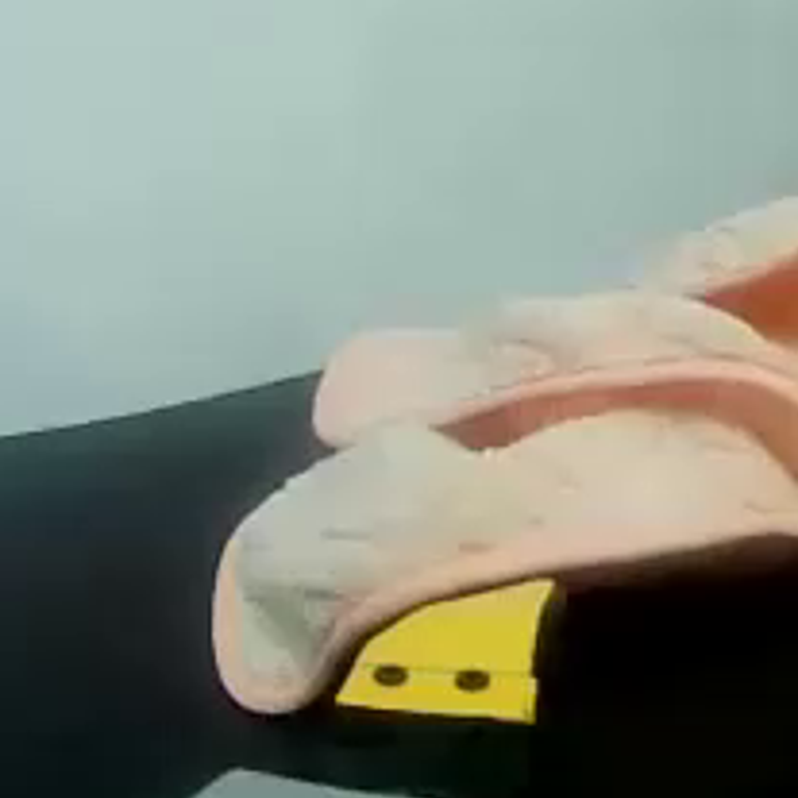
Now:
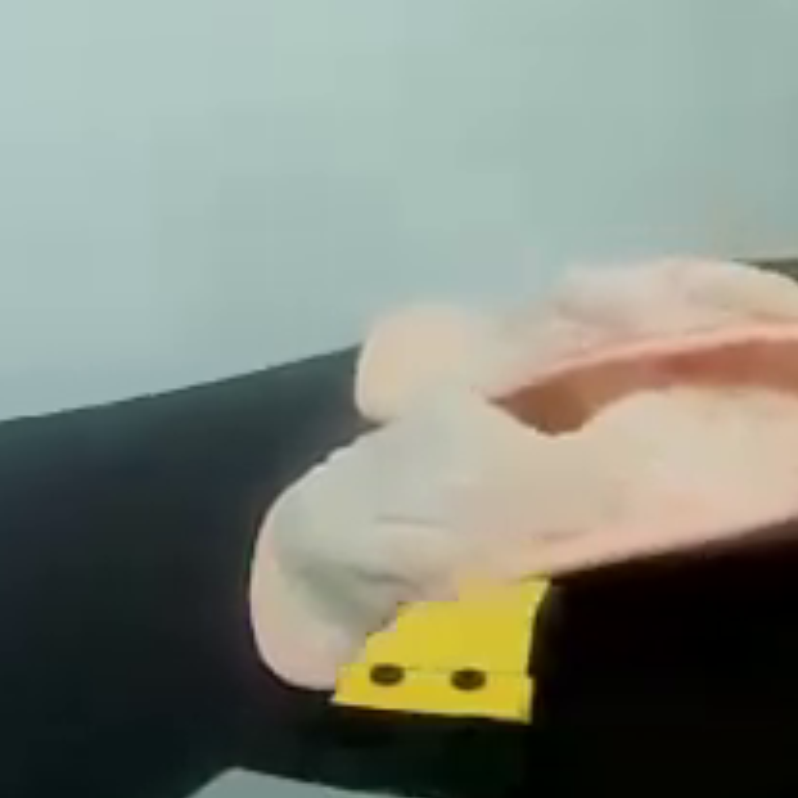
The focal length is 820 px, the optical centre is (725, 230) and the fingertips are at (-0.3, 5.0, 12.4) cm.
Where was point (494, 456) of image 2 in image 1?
[449, 487]
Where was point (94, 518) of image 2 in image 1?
[58, 541]
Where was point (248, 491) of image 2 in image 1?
[211, 514]
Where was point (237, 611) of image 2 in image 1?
[200, 631]
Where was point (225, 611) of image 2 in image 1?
[190, 630]
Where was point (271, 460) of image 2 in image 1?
[234, 484]
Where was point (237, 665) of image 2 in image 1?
[201, 683]
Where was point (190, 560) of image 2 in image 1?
[152, 586]
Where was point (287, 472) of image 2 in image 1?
[248, 496]
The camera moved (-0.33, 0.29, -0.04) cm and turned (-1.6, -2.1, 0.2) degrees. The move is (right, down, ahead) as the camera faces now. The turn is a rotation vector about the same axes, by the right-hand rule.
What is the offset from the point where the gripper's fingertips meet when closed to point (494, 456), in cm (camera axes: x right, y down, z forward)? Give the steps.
Same point in image 1: (449, 487)
Lens distortion: too large to triangulate
Estimated depth ~ 15.9 cm
Right of the camera ~ -4.7 cm
Down from the camera ~ 4.6 cm
Offset = (right, down, depth) - fingertips = (-4.7, 4.6, 15.9) - (-0.3, 5.0, 12.4) = (-4.4, -0.4, 3.5) cm
Would closing now pinch that exact spot? no
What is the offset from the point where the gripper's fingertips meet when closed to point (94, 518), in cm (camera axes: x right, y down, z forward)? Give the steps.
Same point in image 1: (58, 541)
Lens distortion: too large to triangulate
Estimated depth ~ 23.0 cm
Right of the camera ~ -24.2 cm
Down from the camera ~ 11.1 cm
Offset = (right, down, depth) - fingertips = (-24.2, 11.1, 23.0) - (-0.3, 5.0, 12.4) = (-23.9, 6.1, 10.6) cm
Would closing now pinch that exact spot? no
